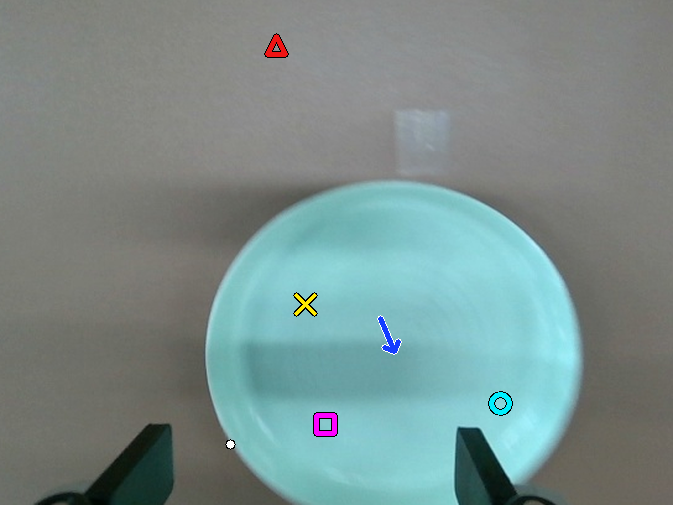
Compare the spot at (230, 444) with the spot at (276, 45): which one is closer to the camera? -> the spot at (276, 45)
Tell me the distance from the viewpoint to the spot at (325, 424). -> approx. 26.8 centimeters
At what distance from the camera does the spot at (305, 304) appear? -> approx. 25.4 centimeters
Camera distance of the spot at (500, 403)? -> approx. 25.8 centimeters
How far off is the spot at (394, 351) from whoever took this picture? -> approx. 25.8 centimeters
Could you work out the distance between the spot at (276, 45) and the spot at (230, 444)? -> approx. 21.8 centimeters
